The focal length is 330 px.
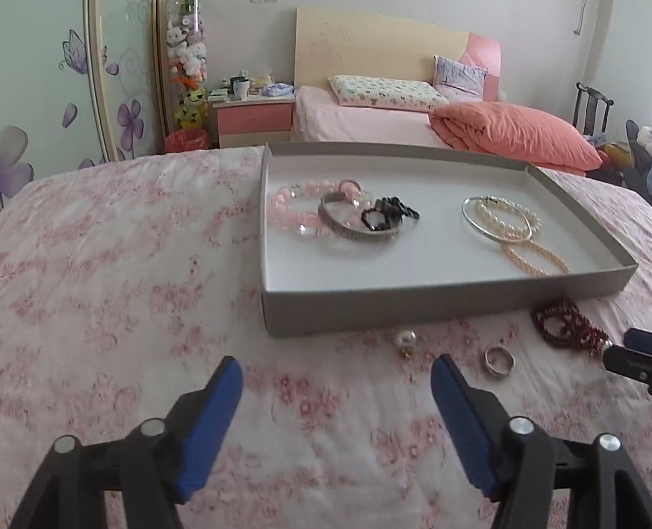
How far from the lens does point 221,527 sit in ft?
0.327

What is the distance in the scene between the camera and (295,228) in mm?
250

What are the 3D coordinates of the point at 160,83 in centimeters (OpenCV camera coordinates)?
(-105.8, -115.9, 168.6)

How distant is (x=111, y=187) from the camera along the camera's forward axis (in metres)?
0.310

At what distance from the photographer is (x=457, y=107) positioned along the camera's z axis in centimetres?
126.0

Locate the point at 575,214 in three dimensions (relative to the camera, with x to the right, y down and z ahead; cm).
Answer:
(27.3, -5.8, 28.5)

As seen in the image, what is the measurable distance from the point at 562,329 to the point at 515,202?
187mm

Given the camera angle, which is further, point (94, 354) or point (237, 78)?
point (237, 78)

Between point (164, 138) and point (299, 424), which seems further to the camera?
point (164, 138)

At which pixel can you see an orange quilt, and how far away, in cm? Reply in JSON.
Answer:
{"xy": [512, 135], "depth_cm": 103.9}

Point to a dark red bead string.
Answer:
(568, 326)

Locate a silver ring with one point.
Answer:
(499,360)

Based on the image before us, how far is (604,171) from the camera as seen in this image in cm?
161.1

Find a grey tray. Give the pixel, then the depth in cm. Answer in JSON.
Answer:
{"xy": [447, 300], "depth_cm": 17.7}

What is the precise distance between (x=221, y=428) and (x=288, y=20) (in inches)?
87.61

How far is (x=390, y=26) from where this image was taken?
169.2 cm

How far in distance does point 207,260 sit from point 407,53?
7.205ft

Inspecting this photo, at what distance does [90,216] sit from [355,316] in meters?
0.277

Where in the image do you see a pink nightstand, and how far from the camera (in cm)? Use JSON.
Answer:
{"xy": [253, 119], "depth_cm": 173.1}

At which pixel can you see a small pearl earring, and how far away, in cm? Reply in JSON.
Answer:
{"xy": [405, 341], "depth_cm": 17.5}

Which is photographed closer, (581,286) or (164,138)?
(581,286)

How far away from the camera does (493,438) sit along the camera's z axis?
65 millimetres

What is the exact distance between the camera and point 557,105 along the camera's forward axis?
2.195m
